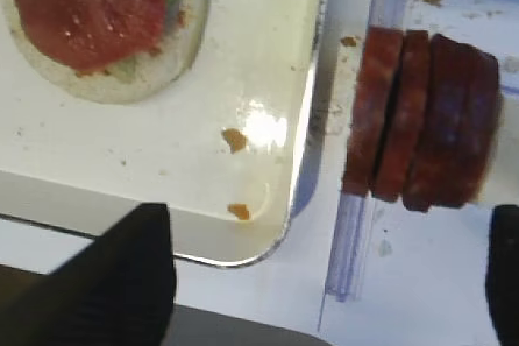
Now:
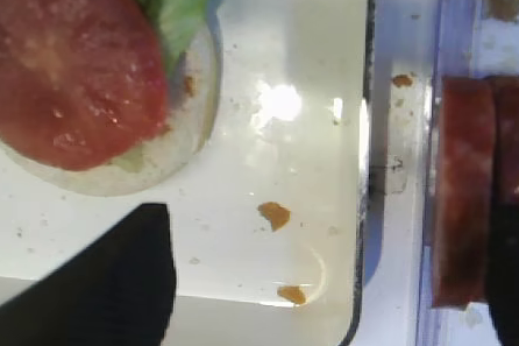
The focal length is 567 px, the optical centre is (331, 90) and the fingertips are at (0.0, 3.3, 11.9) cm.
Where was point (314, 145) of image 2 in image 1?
[274, 85]
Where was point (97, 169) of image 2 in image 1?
[97, 76]
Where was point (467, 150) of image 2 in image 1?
[376, 64]
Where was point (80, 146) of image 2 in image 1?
[89, 49]
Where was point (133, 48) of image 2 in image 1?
out of view
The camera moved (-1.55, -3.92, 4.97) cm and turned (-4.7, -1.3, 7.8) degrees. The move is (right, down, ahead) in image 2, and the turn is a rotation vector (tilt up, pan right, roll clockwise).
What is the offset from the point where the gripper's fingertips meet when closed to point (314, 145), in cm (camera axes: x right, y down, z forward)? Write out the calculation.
In image 1: (274, 85)
Lens distortion: small
Corrected for the turn = (274, 85) rotated by (4.7, 1.3, -7.8) degrees = (283, 45)
Parallax in y = 45 - 145 = -100 px
Pixels from centre = 45 - 90 = -45 px
Depth = (focal length · move down - pixels from centre · move ahead) / parallax = (567 · (-3.92) - (-45) · 4.97) / (-100) = (-2222.64 - (-223.65)) / (-100) = -1998.99 / (-100) = 20.0 cm
Right of the camera = (x - centre x) · depth / focal length = (314 - 331) · 20.0 / 567 = -0.6 cm
Down from the camera = (y - centre y) · depth / focal length = (145 - 90) · 20.0 / 567 = 1.9 cm
From the fingertips = (right, down, depth) - fingertips = (-0.6, 1.9, 20.0) - (0.0, 3.3, 11.9) = (-0.6, -1.4, 8.1) cm
Between the fingers? no
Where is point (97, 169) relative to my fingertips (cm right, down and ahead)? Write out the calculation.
In image 1: (97, 76)
Lens distortion: small
Corrected for the turn = (97, 76) rotated by (4.7, 1.3, -7.8) degrees = (108, 61)
Parallax in y = 61 - 169 = -108 px
Pixels from centre = 61 - 90 = -29 px
Depth = (focal length · move down - pixels from centre · move ahead) / parallax = (567 · (-3.92) - (-29) · 4.97) / (-108) = (-2222.64 - (-144.13)) / (-108) = -2078.51 / (-108) = 19.2 cm
Right of the camera = (x - centre x) · depth / focal length = (97 - 331) · 19.2 / 567 = -7.9 cm
Down from the camera = (y - centre y) · depth / focal length = (169 - 90) · 19.2 / 567 = 2.7 cm
From the fingertips = (right, down, depth) - fingertips = (-7.9, 2.7, 19.2) - (0.0, 3.3, 11.9) = (-7.9, -0.6, 7.3) cm
Between the fingers? no
